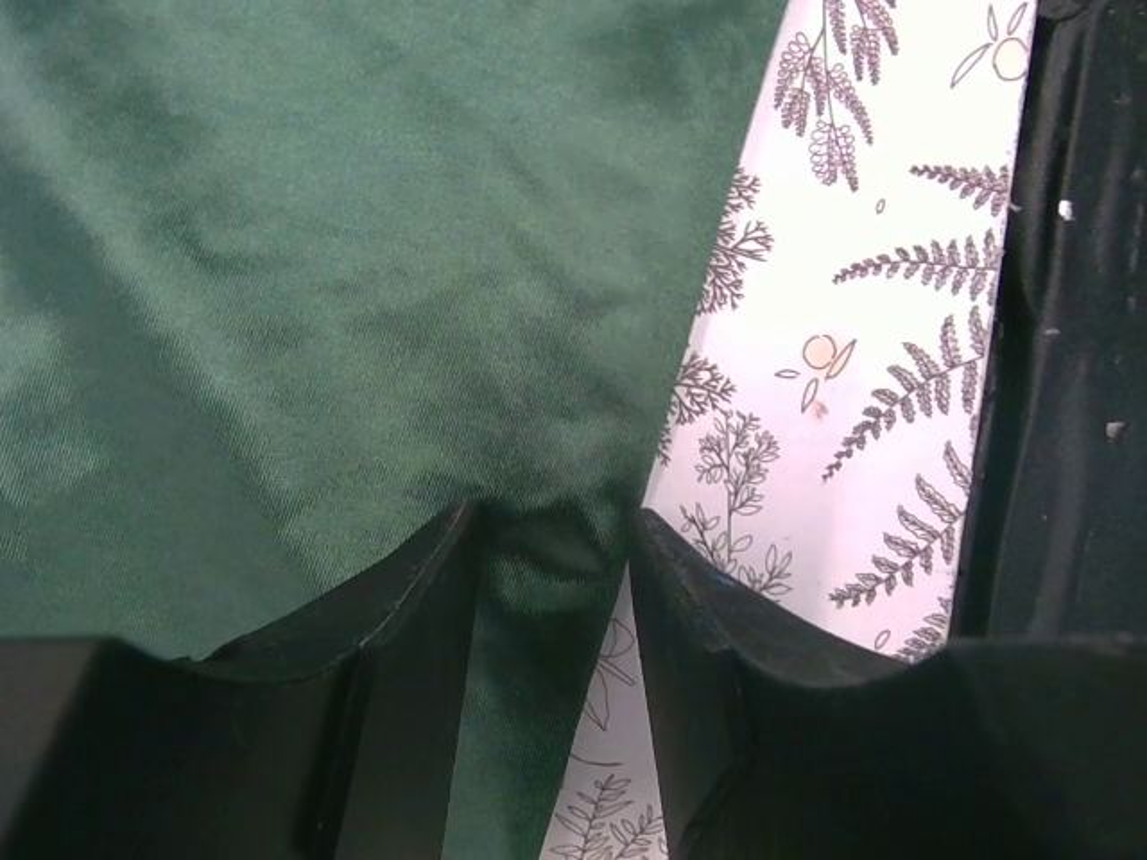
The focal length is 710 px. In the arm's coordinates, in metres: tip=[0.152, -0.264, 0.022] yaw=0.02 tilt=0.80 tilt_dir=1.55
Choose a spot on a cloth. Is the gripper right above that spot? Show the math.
Cloth: at (352, 264)
Spot straight below the gripper: (552, 520)
Gap right in the picture ≈ -0.041 m
Gap up in the picture ≈ 0.054 m
Picture right, in the arm's axes = (cos(yaw), sin(yaw)) = (cos(0.02), sin(0.02)) = (1.000, 0.020)
Picture up, in the arm's axes = (-sin(yaw), cos(yaw)) = (-0.020, 1.000)
Move = gap right × picture right + gap up × picture up = -0.041 × (1.000, 0.020) + 0.054 × (-0.020, 1.000) = (-0.042, 0.053) m
Target = tip + move = (0.152, -0.264) + (-0.042, 0.053) = (0.110, -0.211) m
Length of the move = √((-0.042)² + 0.053²) = 0.068 m
Lined up (within 0.02 m)? 0.068 ≥ 0.02, so no
